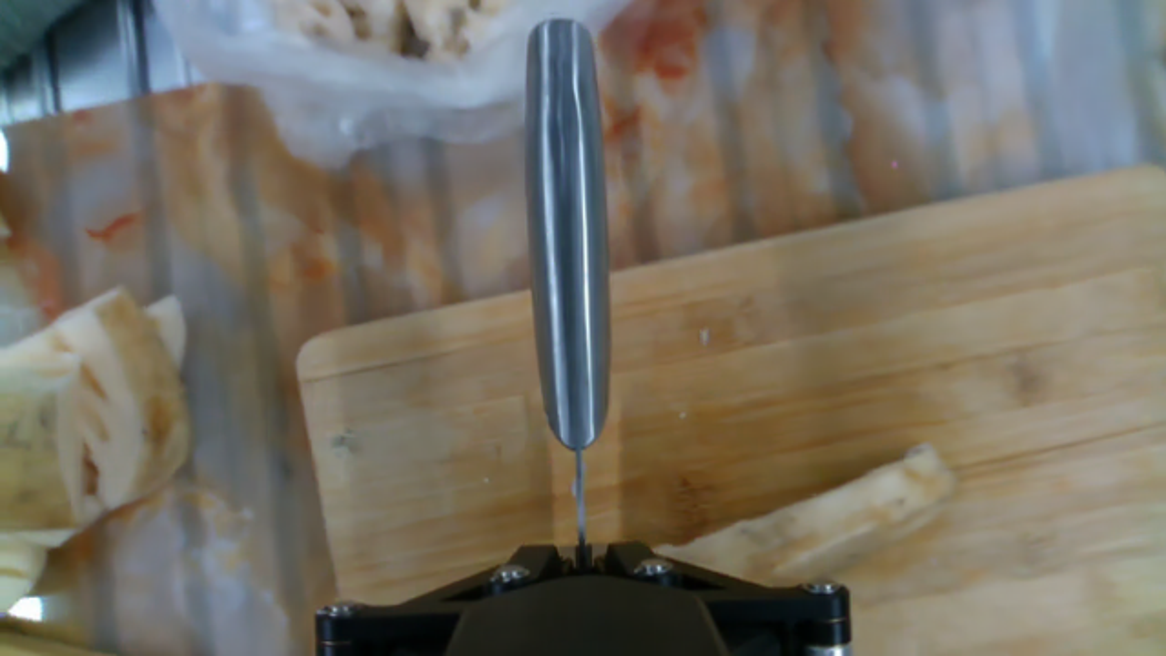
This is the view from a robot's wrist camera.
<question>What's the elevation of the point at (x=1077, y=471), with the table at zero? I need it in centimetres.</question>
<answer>1.7 centimeters</answer>
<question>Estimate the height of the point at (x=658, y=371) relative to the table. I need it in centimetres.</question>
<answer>1.7 centimeters</answer>
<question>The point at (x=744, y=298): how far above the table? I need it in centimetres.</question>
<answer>1.6 centimeters</answer>
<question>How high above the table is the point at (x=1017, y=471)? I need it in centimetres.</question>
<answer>1.7 centimeters</answer>
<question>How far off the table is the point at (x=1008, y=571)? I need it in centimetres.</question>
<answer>1.8 centimeters</answer>
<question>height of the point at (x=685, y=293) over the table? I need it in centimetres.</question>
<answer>1.6 centimeters</answer>
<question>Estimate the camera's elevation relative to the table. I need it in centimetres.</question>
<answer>33.0 centimeters</answer>
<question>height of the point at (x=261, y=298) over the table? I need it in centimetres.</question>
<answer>0.0 centimeters</answer>
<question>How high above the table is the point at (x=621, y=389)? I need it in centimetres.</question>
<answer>1.7 centimeters</answer>
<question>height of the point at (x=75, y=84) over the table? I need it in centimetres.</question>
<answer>0.0 centimeters</answer>
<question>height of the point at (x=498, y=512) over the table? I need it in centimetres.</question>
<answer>1.7 centimeters</answer>
